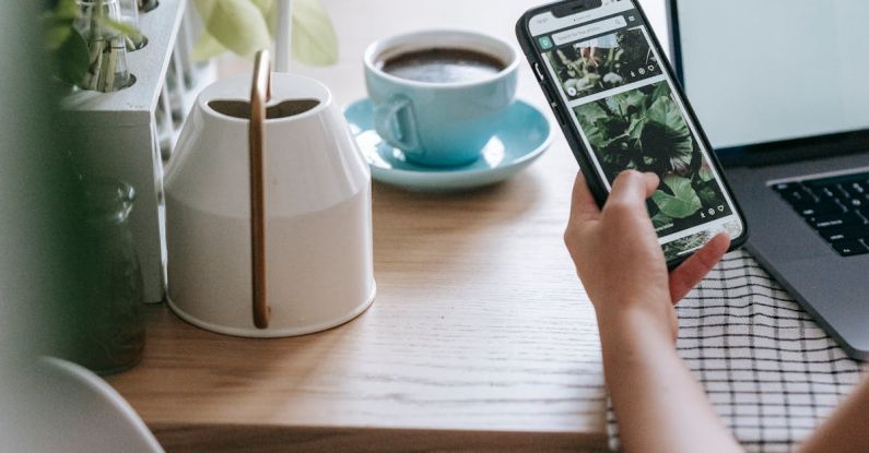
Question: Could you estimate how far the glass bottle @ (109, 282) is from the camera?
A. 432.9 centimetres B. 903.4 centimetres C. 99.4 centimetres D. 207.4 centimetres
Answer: C

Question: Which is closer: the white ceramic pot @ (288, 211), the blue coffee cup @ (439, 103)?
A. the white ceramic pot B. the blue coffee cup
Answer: A

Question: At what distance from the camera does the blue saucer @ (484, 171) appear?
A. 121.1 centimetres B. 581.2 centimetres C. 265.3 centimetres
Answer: A

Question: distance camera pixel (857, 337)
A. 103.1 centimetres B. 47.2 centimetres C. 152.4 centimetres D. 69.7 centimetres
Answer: A

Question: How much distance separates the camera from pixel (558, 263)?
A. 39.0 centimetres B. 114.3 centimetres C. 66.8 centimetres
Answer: B

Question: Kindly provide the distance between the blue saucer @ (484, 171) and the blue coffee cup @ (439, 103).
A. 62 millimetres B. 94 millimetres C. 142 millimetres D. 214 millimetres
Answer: A

